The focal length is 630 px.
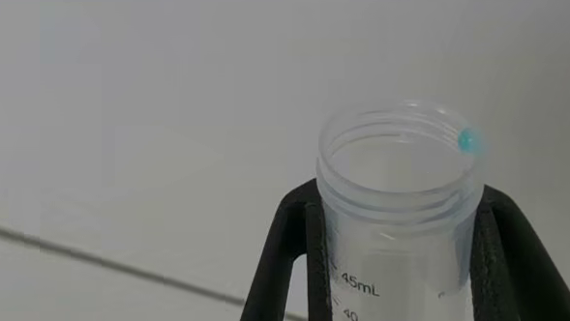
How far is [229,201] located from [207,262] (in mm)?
43

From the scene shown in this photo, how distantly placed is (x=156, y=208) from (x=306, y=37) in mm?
123

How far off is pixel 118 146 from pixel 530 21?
22.5 cm

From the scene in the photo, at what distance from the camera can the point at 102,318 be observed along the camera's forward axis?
1.270 ft

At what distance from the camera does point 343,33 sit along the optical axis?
0.309 m

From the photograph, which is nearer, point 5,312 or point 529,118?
point 529,118

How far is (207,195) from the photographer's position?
34.5 centimetres

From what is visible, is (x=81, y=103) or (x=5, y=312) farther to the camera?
(x=5, y=312)

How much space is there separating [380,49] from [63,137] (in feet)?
0.548

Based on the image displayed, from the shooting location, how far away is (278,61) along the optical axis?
0.316 meters

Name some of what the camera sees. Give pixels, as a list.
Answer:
- clear graduated test tube [399,264]

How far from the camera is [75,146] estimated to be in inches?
13.15

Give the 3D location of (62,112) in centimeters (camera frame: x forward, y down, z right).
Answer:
(32.9, -2.3, -11.1)

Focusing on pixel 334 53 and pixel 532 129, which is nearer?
pixel 334 53

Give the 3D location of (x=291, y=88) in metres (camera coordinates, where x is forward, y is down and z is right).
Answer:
(0.319, -0.035, 0.004)

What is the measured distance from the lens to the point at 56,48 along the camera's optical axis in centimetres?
32.2

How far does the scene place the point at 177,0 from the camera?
31.3 cm

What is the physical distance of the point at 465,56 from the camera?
0.322m
